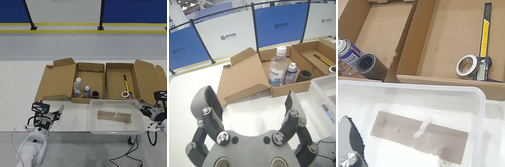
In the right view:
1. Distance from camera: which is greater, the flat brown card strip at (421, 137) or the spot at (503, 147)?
The flat brown card strip at (421, 137).
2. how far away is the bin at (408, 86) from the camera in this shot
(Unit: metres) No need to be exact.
About 0.29 m.
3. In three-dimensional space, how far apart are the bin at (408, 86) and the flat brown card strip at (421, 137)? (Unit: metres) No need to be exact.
About 0.11 m.
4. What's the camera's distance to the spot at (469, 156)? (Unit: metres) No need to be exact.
About 0.28 m.
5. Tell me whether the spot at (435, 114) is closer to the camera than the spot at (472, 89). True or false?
False.
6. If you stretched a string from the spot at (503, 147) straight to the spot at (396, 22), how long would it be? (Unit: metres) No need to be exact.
About 0.43 m.
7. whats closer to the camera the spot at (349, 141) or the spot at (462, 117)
The spot at (349, 141).
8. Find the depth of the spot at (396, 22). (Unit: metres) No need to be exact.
About 0.51 m.
